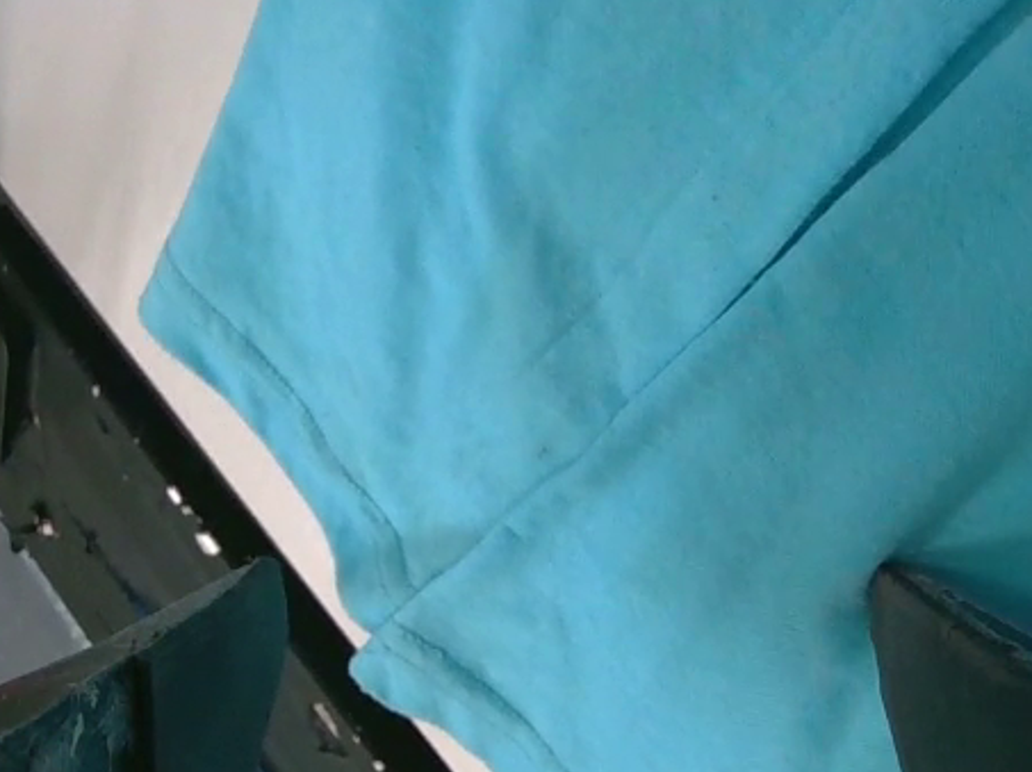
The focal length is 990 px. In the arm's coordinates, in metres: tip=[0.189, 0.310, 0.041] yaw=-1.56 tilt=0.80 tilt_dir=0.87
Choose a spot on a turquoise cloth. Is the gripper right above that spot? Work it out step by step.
Turquoise cloth: at (775, 244)
Where the gripper would land: (680, 523)
Offset right in the picture ≈ 0.015 m
Offset up in the picture ≈ 0.050 m
Picture right, in the arm's axes = (cos(yaw), sin(yaw)) = (cos(-1.56), sin(-1.56)) = (0.011, -1.000)
Picture up, in the arm's axes = (-sin(yaw), cos(yaw)) = (1.000, 0.011)
Move = offset right * picture right + offset up * picture up = 0.015 * (0.011, -1.000) + 0.050 * (1.000, 0.011) = (0.050, -0.014) m
New position = tip + move = (0.189, 0.310) + (0.050, -0.014) = (0.239, 0.296) m
Distance to move = sqrt(0.050^2 + (-0.014)^2) = 0.052 m
Lined up (within 0.02 m)? 0.052 >= 0.02, so no
